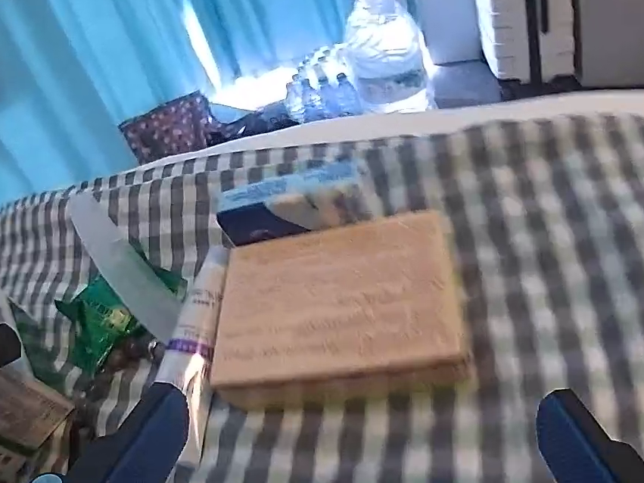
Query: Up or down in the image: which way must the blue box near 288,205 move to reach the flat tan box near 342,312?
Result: Down
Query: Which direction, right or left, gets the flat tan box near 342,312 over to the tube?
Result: Left
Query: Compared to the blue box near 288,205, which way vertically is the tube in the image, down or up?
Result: Down
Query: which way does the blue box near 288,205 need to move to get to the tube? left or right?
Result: Left
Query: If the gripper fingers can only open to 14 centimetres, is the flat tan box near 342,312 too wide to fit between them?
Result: No
